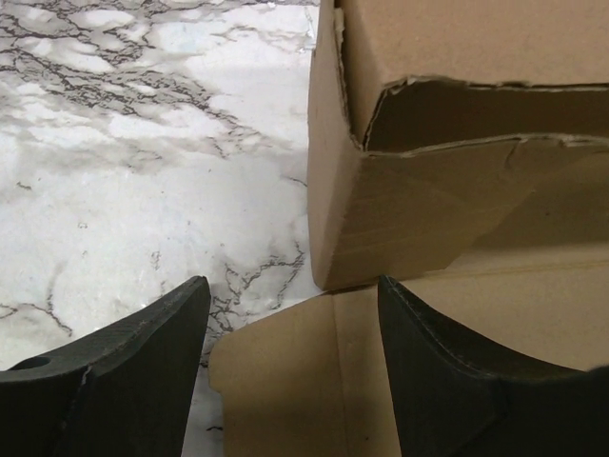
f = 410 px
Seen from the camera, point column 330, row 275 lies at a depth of 14.0 cm.
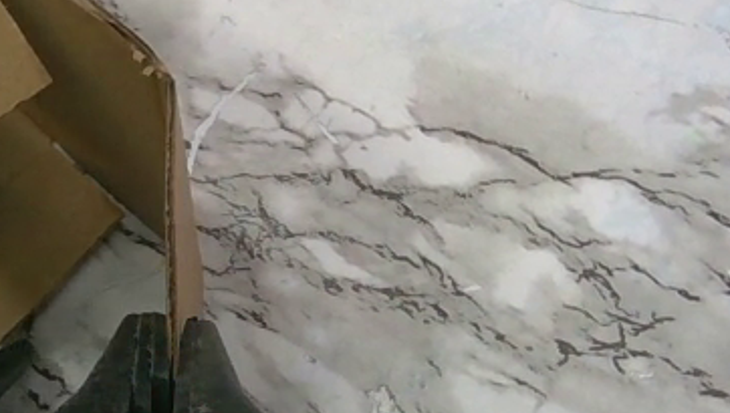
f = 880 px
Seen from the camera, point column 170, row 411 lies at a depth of 9.9 cm.
